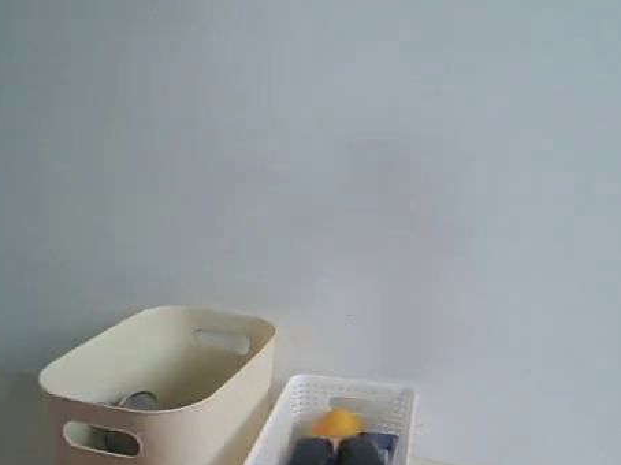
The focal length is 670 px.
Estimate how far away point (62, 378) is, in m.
0.683
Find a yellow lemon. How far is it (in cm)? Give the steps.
Pixel: (338, 424)
Edge pixels: (313, 425), (361, 425)
Size in the image = 361 - 313 = 48 px
Real size ≈ 5.4 cm
Depth = focal length * real size / size in the image = 670 * 5.4 / 48 = 75.4 cm
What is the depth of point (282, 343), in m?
0.809
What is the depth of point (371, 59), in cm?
66.0
